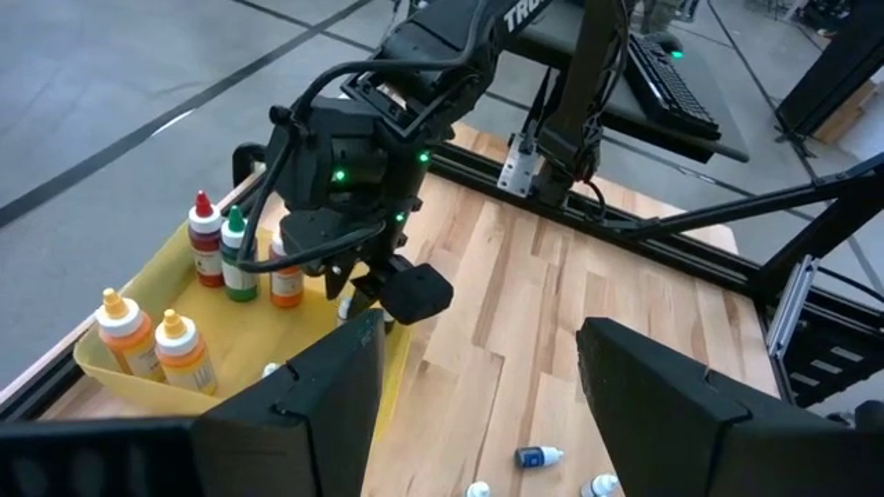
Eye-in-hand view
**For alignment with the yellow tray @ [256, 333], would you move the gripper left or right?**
left

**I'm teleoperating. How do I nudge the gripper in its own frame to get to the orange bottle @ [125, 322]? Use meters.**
Left 0.254 meters / down 0.109 meters / forward 0.200 meters.

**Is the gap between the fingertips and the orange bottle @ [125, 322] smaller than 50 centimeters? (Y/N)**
Y

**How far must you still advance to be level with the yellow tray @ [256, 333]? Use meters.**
About 0.306 meters.

